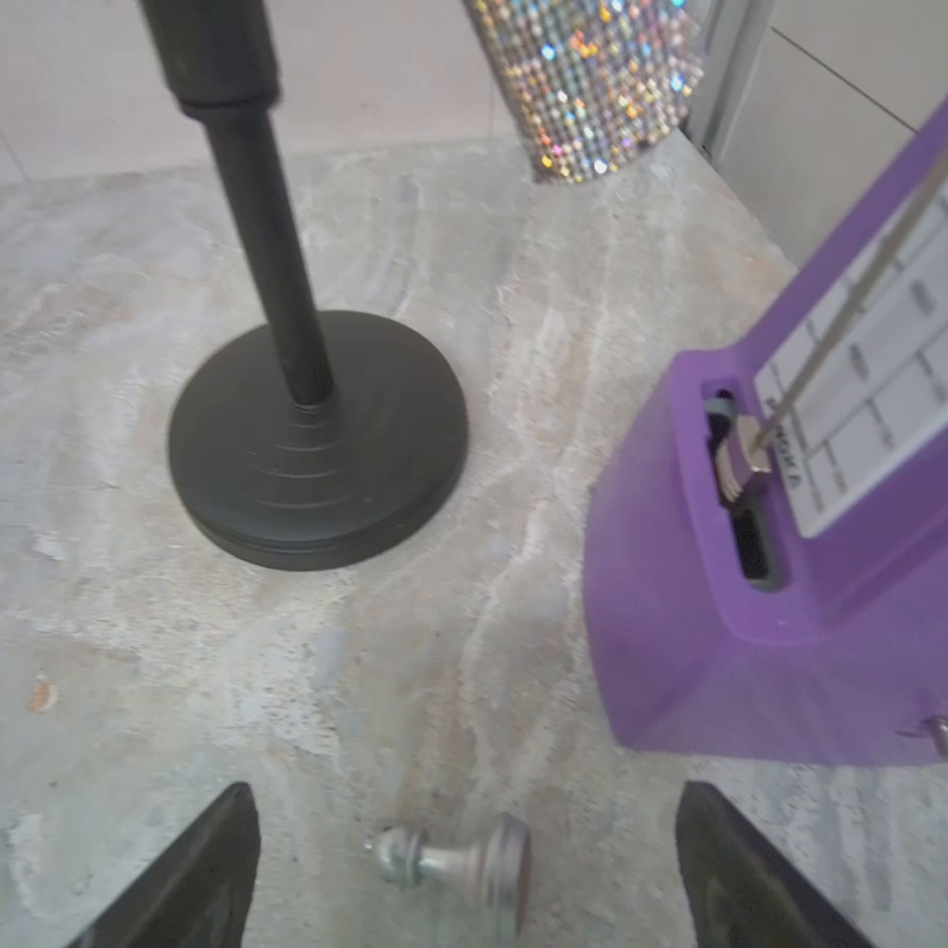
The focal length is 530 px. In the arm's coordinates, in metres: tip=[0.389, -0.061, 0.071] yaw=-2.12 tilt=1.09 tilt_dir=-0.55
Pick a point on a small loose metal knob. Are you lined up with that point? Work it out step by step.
Small loose metal knob: pixel (453, 860)
Going straight down, the gripper lands at: (472, 834)
Gap right in the image ≈ -0.004 m
Gap up in the image ≈ -0.006 m
Image right, in the arm's axes = (cos(yaw), sin(yaw)) = (cos(-2.12), sin(-2.12)) = (-0.522, -0.853)
Image up, in the arm's axes = (-sin(yaw), cos(yaw)) = (0.853, -0.522)
Move = gap right * image right + gap up * image up = -0.004 * (-0.522, -0.853) + (-0.006) * (0.853, -0.522) = (-0.003, 0.007) m
Target = tip + move = (0.389, -0.061) + (-0.003, 0.007) = (0.386, -0.054) m
Length of the move = sqrt((-0.003)^2 + 0.007^2) = 0.008 m
Lined up (within 0.02 m)? 0.008 < 0.02, so yes
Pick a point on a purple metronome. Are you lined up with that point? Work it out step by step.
Purple metronome: pixel (921, 509)
Going straight down, the gripper lands at: (472, 834)
Gap right in the image ≈ 0.072 m
Gap up in the image ≈ 0.034 m
Image right, in the arm's axes = (cos(yaw), sin(yaw)) = (cos(-2.12), sin(-2.12)) = (-0.522, -0.853)
Image up, in the arm's axes = (-sin(yaw), cos(yaw)) = (0.853, -0.522)
Move = gap right * image right + gap up * image up = 0.072 * (-0.522, -0.853) + 0.034 * (0.853, -0.522) = (-0.009, -0.079) m
Target = tip + move = (0.389, -0.061) + (-0.009, -0.079) = (0.380, -0.140) m
Length of the move = sqrt((-0.009)^2 + (-0.079)^2) = 0.080 m
Lined up (within 0.02 m)? 0.080 >= 0.02, so no
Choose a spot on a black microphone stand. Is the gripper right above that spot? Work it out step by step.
Black microphone stand: pixel (318, 443)
Going straight down, the gripper lands at: (472, 834)
Gap right in the image ≈ -0.056 m
Gap up in the image ≈ 0.111 m
Image right, in the arm's axes = (cos(yaw), sin(yaw)) = (cos(-2.12), sin(-2.12)) = (-0.522, -0.853)
Image up, in the arm's axes = (-sin(yaw), cos(yaw)) = (0.853, -0.522)
Move = gap right * image right + gap up * image up = -0.056 * (-0.522, -0.853) + 0.111 * (0.853, -0.522) = (0.124, -0.010) m
Target = tip + move = (0.389, -0.061) + (0.124, -0.010) = (0.513, -0.071) m
Length of the move = sqrt(0.124^2 + (-0.010)^2) = 0.124 m
Lined up (within 0.02 m)? 0.124 >= 0.02, so no
